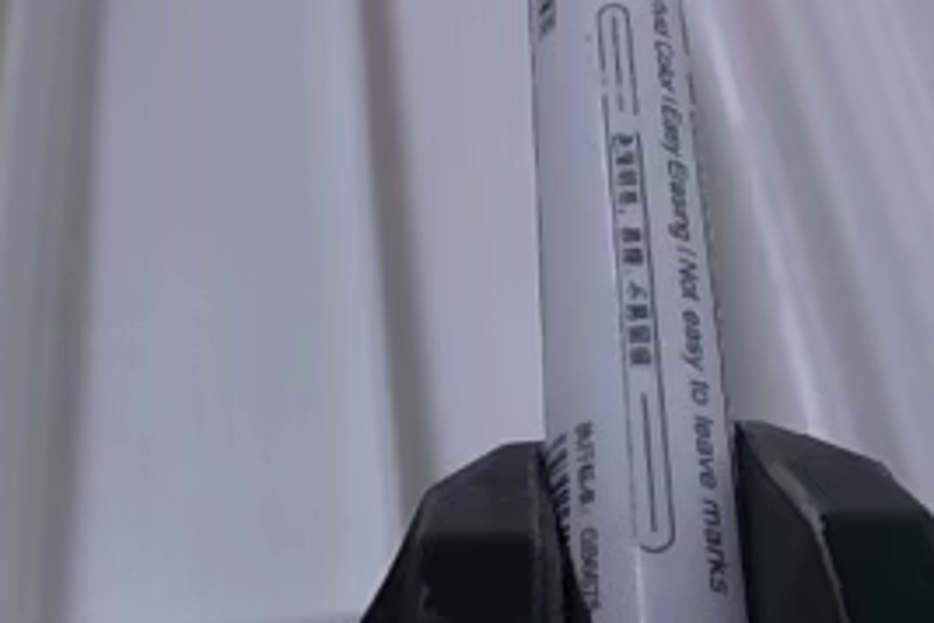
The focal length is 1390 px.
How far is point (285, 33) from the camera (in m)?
0.169
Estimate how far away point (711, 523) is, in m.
0.087
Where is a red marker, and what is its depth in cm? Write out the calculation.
Pixel: (620, 376)
Edges: (543, 364), (718, 352)
Size in the image = sqrt((718 - 543)**2 + (364 - 352)**2) = 175 px
Actual size ~ 1.2 cm
Depth = focal length * actual size / size in the image = 1390 * 1.2 / 175 = 9.5 cm
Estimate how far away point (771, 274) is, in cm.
14.7
